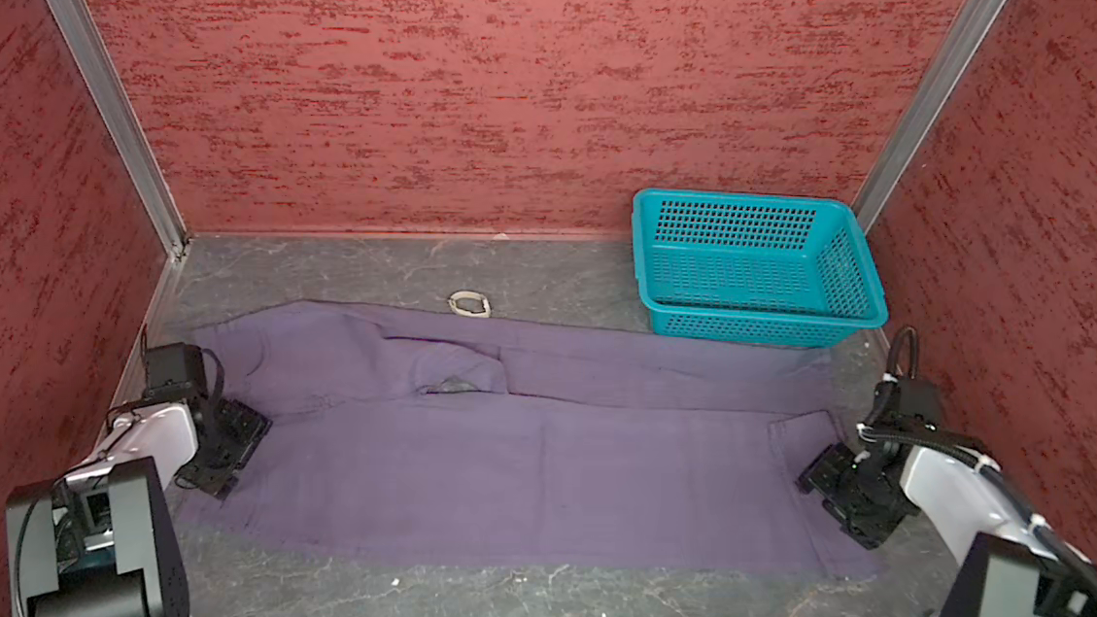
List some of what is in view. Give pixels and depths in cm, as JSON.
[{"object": "teal plastic basket", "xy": [774, 268], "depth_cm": 120.2}, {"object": "beige rubber band", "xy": [469, 307], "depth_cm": 114.7}]
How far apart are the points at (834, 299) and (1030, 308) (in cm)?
27.7
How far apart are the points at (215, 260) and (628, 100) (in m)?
0.734
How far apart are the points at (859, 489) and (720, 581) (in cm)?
21.3
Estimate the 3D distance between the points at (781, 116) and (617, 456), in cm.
57.6
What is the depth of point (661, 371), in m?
1.059
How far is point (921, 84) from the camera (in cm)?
102.6
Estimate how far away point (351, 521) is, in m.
0.899
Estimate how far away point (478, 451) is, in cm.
102.3
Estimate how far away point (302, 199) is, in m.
1.215
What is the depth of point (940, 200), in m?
1.038
